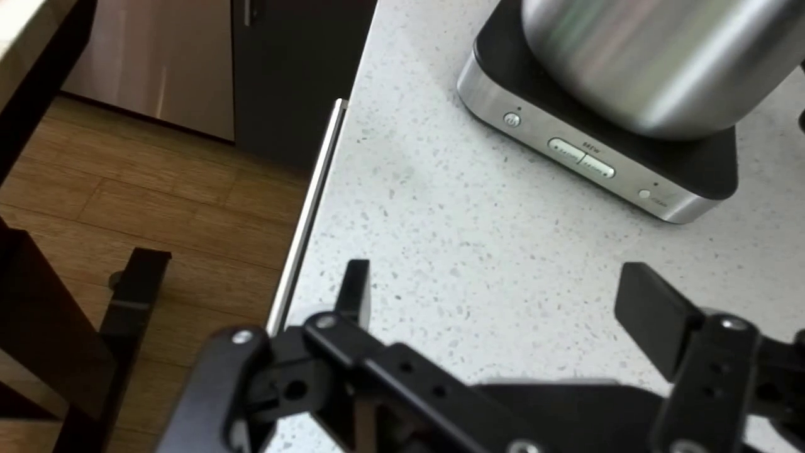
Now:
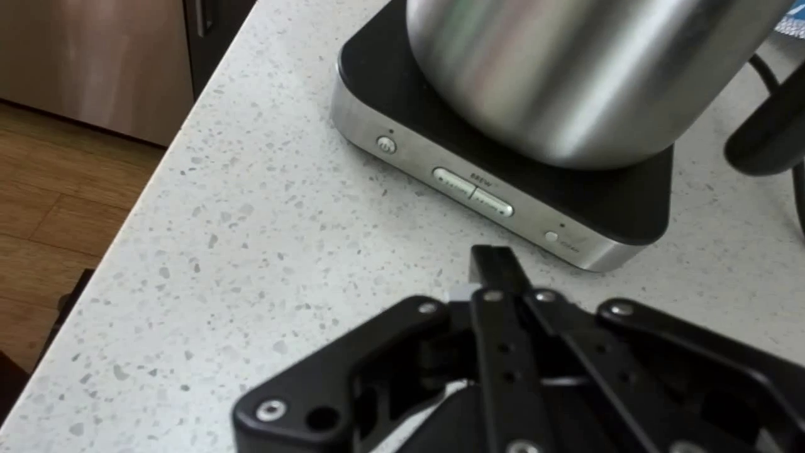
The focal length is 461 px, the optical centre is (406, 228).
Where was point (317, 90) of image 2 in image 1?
[440, 76]
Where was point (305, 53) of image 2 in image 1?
[424, 44]
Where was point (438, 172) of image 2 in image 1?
[553, 142]
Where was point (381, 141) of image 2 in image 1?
[508, 116]
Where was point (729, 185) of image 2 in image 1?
[772, 159]
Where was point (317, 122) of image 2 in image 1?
[446, 102]
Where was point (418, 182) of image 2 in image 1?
[531, 151]
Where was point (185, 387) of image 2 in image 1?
[398, 297]
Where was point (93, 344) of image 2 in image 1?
[330, 265]
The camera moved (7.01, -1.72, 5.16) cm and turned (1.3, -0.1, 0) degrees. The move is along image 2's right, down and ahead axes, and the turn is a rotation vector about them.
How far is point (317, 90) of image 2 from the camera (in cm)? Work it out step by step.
In image 1: (440, 76)
Lens distortion: small
Without the rotation = (440, 76) rotated by (-1.3, 0.1, 0) degrees = (441, 87)
Parallax in x = 441 - 317 = 124 px
Pixels from centre = 441 - 406 = 35 px
Depth = (focal length * move right - pixels from centre * move ahead) / parallax = (461 * 7.01 - 35 * 5.16) / 124 = (3231.61 - 180.6) / 124 = 3051.01 / 124 = 24.6 cm
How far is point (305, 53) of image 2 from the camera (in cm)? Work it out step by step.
In image 1: (424, 44)
Lens distortion: small
Without the rotation = (424, 44) rotated by (-1.3, 0.1, 0) degrees = (425, 56)
Parallax in x = 425 - 305 = 120 px
Pixels from centre = 425 - 406 = 19 px
Depth = (focal length * move right - pixels from centre * move ahead) / parallax = (461 * 7.01 - 19 * 5.16) / 120 = (3231.61 - 98.04) / 120 = 3133.57 / 120 = 26.1 cm
